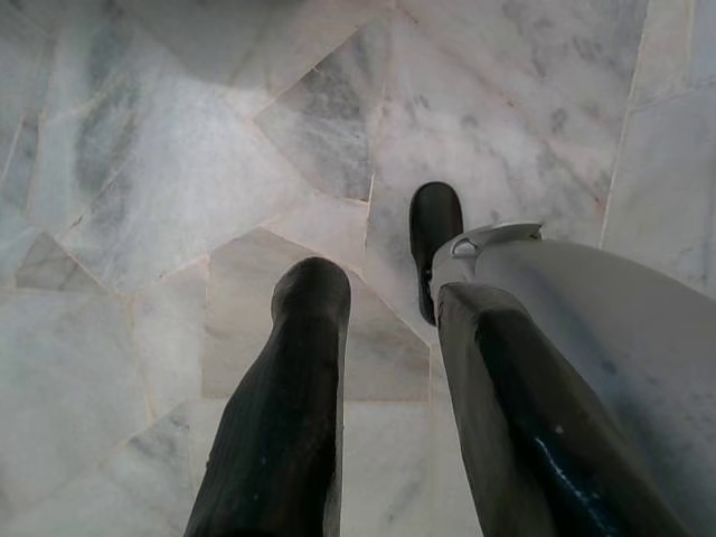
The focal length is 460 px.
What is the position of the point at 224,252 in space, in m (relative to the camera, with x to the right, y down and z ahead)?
(-0.191, -0.023, 0.626)

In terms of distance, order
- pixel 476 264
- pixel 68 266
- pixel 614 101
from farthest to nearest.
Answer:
pixel 68 266 > pixel 614 101 > pixel 476 264

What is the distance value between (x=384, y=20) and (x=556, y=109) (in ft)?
0.81

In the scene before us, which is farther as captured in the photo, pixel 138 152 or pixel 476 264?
pixel 138 152

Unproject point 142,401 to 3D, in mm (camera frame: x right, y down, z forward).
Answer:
(-327, 195, 668)

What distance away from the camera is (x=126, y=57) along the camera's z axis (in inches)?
23.44

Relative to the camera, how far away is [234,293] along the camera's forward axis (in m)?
0.63

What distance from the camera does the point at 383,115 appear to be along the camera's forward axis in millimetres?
589

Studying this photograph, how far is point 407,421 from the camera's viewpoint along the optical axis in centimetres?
64.6

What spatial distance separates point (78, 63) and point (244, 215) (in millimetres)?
299

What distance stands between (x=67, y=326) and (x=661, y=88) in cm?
87.1

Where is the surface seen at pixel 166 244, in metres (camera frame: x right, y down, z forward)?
(-0.274, -0.035, 0.630)

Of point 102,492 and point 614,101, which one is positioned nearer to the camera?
point 614,101

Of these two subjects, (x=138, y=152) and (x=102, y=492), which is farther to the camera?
(x=102, y=492)

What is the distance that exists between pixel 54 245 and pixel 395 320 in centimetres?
49.6

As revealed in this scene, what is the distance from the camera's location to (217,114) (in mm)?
600

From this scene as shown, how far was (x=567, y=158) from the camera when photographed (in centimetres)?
58.5

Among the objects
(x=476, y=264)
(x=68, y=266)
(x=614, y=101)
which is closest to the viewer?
(x=476, y=264)

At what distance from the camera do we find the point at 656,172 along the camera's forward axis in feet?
1.91

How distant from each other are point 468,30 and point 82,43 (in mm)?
506

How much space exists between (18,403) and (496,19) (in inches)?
34.27

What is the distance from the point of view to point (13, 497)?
0.71 metres

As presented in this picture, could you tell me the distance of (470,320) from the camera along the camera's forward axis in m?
0.08
